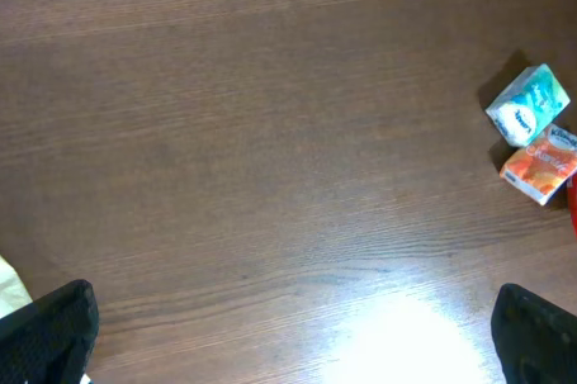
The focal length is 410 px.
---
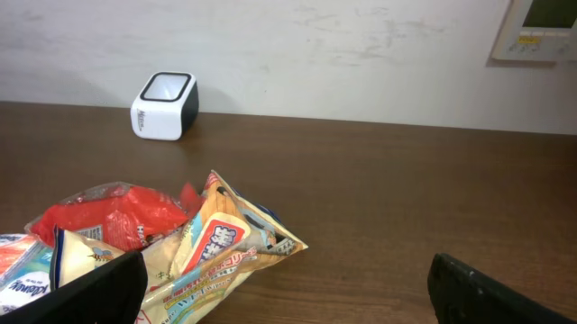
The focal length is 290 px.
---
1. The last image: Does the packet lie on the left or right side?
left
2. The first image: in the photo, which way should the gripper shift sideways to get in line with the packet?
right
